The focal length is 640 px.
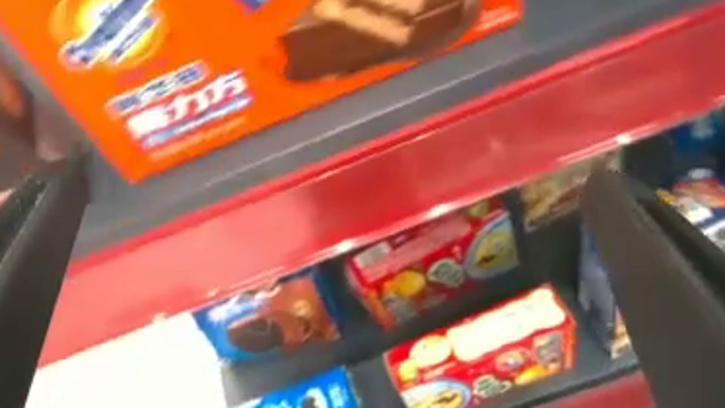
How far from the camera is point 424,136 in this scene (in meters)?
0.183

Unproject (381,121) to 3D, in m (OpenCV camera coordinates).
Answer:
(0.005, -0.023, 0.184)

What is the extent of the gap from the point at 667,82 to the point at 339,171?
97 millimetres

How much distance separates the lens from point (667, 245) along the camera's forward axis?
0.345 ft

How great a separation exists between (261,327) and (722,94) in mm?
376

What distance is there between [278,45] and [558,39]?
0.083 metres

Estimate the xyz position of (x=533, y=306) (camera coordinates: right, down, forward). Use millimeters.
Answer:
(111, 67, 434)

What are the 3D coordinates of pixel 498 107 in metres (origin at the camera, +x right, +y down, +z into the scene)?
(0.037, -0.027, 0.184)

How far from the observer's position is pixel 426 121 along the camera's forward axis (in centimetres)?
18.2

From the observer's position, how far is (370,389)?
0.468m

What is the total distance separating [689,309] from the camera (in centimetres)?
9.7

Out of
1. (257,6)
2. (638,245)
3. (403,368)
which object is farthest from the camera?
(403,368)

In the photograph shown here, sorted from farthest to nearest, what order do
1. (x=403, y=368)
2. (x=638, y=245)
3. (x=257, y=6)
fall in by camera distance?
(x=403, y=368), (x=257, y=6), (x=638, y=245)

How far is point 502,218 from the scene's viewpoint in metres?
0.468

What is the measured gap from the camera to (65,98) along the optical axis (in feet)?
0.509

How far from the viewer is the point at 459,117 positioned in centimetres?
18.3

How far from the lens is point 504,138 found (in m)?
0.190

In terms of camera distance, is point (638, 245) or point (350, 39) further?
point (350, 39)

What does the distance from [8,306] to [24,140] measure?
93mm

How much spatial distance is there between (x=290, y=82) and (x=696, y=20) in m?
0.111

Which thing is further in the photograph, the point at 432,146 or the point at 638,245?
the point at 432,146

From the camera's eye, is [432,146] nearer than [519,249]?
Yes

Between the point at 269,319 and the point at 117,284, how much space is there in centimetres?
31.6
